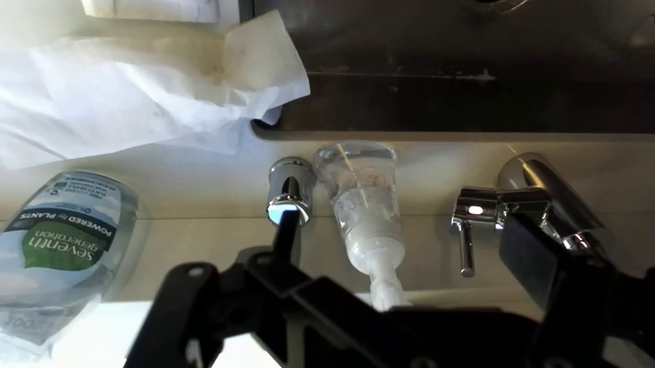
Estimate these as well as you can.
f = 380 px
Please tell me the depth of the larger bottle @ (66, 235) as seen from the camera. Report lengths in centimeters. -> around 29.4 cm
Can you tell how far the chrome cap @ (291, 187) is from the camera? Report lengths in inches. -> around 13.3 in
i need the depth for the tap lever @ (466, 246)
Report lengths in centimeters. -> around 31.4 cm
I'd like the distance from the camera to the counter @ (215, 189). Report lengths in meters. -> around 0.376 m
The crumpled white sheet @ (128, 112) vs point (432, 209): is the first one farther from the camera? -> no
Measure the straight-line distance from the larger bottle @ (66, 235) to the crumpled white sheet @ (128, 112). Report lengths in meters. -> around 0.111 m
